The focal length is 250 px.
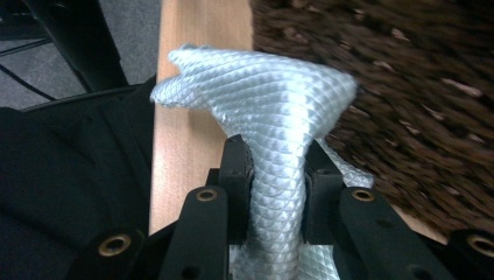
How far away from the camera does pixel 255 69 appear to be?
0.077 metres

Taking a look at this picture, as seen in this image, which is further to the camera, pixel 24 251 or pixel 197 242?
pixel 24 251

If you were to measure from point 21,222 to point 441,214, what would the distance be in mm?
236

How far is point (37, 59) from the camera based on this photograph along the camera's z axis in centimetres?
88.8

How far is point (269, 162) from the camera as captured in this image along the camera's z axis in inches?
2.99

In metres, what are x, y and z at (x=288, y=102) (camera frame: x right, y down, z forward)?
(0.012, -0.011, 0.073)

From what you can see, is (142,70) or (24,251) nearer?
(24,251)

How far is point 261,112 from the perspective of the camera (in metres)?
0.079

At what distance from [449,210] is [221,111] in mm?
90

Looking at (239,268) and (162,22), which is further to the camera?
(162,22)

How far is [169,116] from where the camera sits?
135mm

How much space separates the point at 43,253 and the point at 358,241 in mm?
197

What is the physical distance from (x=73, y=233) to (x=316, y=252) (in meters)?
0.173

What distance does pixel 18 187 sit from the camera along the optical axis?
177 millimetres

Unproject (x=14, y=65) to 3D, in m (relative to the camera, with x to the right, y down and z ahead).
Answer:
(-0.811, -0.258, 0.880)

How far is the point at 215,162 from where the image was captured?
126 millimetres

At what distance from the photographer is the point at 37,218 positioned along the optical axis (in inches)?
6.77
